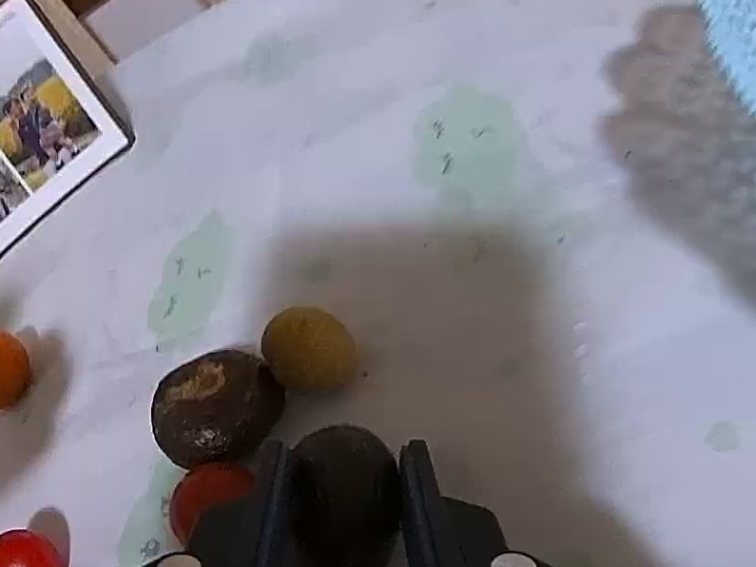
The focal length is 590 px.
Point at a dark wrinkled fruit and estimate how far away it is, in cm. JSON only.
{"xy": [216, 404], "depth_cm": 15.9}
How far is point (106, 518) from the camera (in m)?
0.182
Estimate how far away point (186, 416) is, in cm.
16.0
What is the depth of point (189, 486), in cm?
14.5
